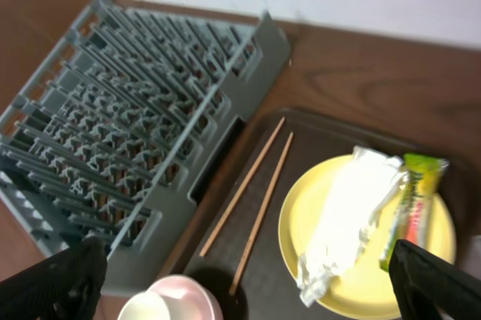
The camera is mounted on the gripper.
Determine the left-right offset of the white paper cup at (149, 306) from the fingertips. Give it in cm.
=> Just about 10.9 centimetres to the left.
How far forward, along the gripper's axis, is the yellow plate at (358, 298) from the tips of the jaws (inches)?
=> Still 6.1 inches.
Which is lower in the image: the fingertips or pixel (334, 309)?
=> Pixel (334, 309) is lower in the image.
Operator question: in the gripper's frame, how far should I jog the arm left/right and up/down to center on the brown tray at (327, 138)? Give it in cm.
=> It's 11.6 centimetres to the right and 7.3 centimetres down in the gripper's frame.
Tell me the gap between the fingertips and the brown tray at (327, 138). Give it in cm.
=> Estimated at 34.4 centimetres.
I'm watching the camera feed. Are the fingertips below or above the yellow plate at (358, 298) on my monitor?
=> The fingertips appear above the yellow plate at (358, 298) in the shot.
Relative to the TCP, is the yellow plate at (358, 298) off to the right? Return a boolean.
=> true
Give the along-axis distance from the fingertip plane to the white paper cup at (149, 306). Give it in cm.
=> That'd be 15.4 centimetres.
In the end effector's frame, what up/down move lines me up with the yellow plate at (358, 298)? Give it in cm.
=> The gripper should go 20.2 centimetres down.
